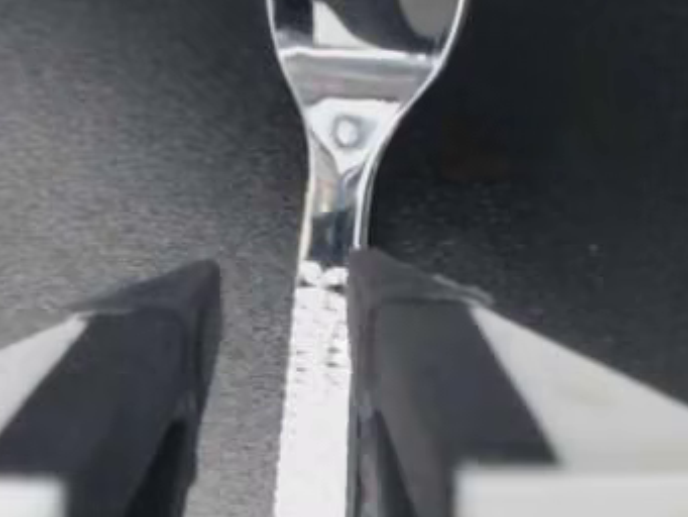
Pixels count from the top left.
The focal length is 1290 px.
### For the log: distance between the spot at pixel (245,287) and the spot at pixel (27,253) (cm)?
3.0 cm

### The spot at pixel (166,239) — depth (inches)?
6.5 in

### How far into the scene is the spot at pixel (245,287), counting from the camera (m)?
0.165 m

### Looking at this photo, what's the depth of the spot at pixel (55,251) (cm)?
16.9 cm

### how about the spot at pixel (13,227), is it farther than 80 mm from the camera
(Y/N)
Y

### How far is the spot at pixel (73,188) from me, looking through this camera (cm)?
16.6 cm

